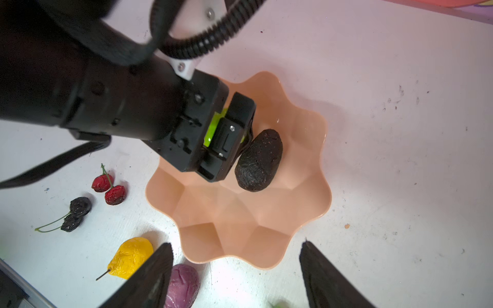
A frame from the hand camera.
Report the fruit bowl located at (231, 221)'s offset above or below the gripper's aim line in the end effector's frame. You'd move 11.2 centimetres down.
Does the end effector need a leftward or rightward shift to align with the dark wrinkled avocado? Pretty sure it's right.
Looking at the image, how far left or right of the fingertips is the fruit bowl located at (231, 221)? 0.6 centimetres left, roughly.
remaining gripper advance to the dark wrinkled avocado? Close to 14.0 centimetres.
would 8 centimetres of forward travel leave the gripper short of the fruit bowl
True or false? True
